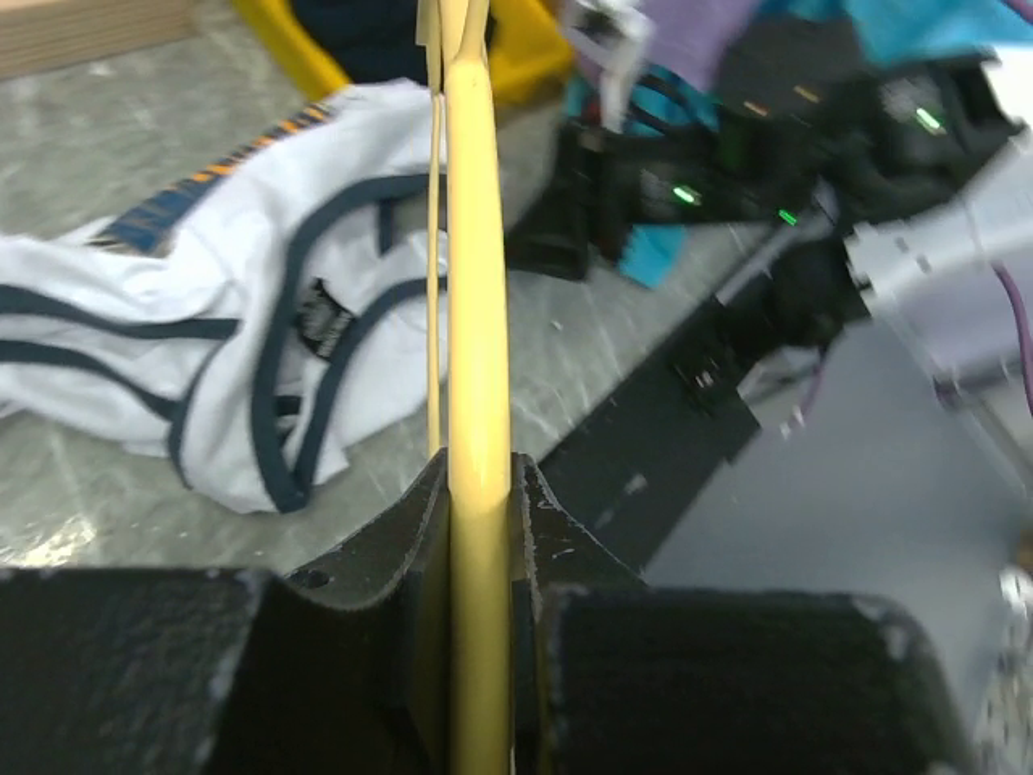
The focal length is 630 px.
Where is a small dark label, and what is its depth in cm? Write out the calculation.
Location: (320, 323)
Edge pixels: (302, 302), (338, 338)
Size in pixels = √((338 - 302)² + (338 - 302)²) = 51 px
Actual size ≈ 3.3 cm
Depth = focal length · actual size / size in pixels = 630 · 3.3 / 51 = 40.8 cm
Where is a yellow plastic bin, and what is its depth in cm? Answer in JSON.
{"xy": [533, 55], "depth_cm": 60.2}
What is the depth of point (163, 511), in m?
0.371
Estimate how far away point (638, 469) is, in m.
0.537
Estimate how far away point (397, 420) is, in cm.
45.1
